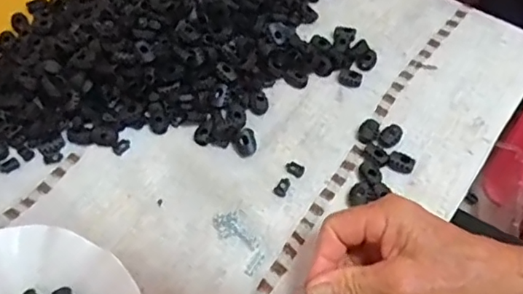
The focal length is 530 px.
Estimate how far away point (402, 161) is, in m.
0.442
